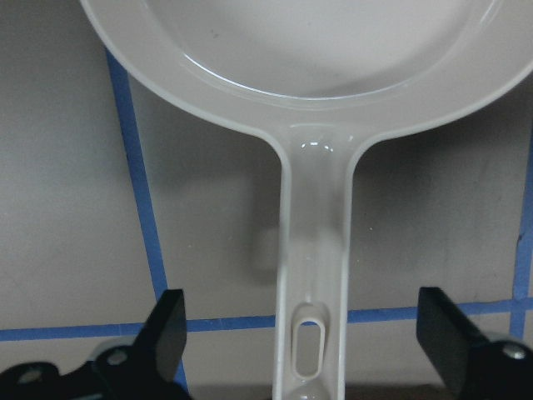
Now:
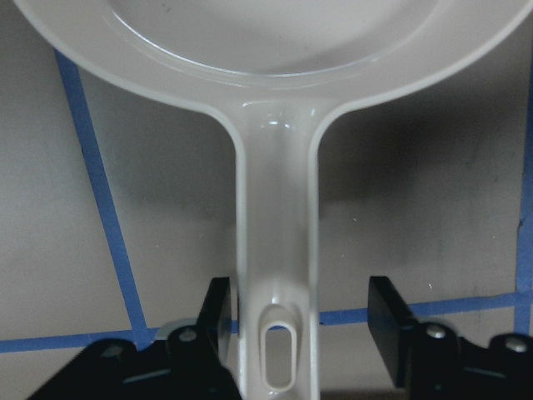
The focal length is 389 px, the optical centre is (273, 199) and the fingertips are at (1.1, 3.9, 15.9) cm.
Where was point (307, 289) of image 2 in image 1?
[338, 291]
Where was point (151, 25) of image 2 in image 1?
[201, 48]
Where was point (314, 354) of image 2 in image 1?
[342, 349]
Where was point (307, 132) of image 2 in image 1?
[345, 154]
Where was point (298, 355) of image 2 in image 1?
[325, 348]
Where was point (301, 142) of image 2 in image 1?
[340, 163]
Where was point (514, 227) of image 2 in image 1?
[514, 241]
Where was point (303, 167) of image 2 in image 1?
[340, 186]
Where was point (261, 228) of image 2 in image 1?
[297, 236]
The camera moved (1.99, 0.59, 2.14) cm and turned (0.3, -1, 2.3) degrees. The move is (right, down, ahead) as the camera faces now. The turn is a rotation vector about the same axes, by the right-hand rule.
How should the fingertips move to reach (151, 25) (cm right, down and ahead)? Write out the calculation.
In image 1: (201, 48)
Lens distortion: small
With the camera's turn undone = (201, 48) rotated by (-0.3, 1, -2.3) degrees = (202, 54)
Disparity in x = 202 − 151 = 51 px
Pixels from centre = 202 − 273 = -71 px
Depth = (focal length × move right − pixels from centre × move ahead) / disparity = (389 × 1.99 − (-71) × 2.14) / 51 = (774.11 − (-151.94)) / 51 = 926.05 / 51 = 18.2 cm
Right of the camera = (x − centre x) × depth / focal length = (151 − 273) × 18.2 / 389 = -5.7 cm
Down from the camera = (y − centre y) × depth / focal length = (25 − 199) × 18.2 / 389 = -8.1 cm
From the fingertips = (right, down, depth) − fingertips = (-5.7, -8.1, 18.2) − (1.1, 3.9, 15.9) = (-6.8, -12.0, 2.3) cm
If I closed now, would that point be between the fingertips? no
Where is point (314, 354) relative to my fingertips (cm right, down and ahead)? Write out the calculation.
In image 1: (342, 349)
Lens distortion: small
With the camera's turn undone = (342, 349) rotated by (-0.3, 1, -2.3) degrees = (355, 349)
Disparity in x = 355 − 314 = 41 px
Pixels from centre = 355 − 273 = 82 px
Depth = (focal length × move right − pixels from centre × move ahead) / disparity = (389 × 1.99 − 82 × 2.14) / 41 = (774.11 − 175.48) / 41 = 598.63 / 41 = 14.6 cm
Right of the camera = (x − centre x) × depth / focal length = (314 − 273) × 14.6 / 389 = 1.5 cm
Down from the camera = (y − centre y) × depth / focal length = (354 − 199) × 14.6 / 389 = 5.8 cm
From the fingertips = (right, down, depth) − fingertips = (1.5, 5.8, 14.6) − (1.1, 3.9, 15.9) = (0.4, 1.9, -1.3) cm
If I closed now, would that point be between the fingertips? maybe
